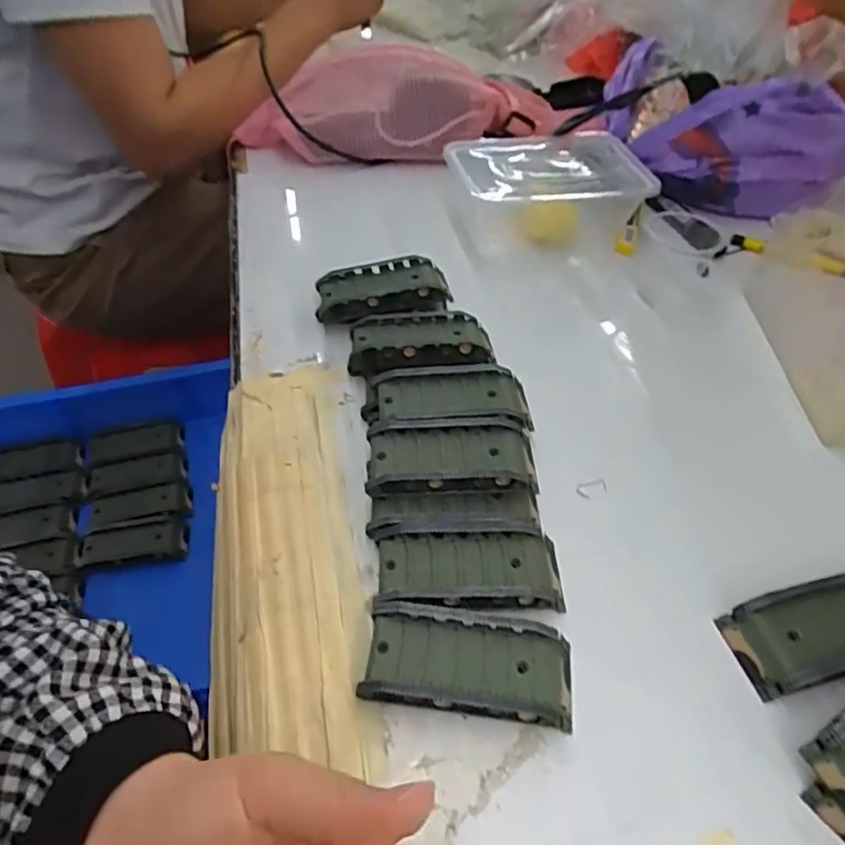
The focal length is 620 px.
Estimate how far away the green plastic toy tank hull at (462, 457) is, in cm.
36.5
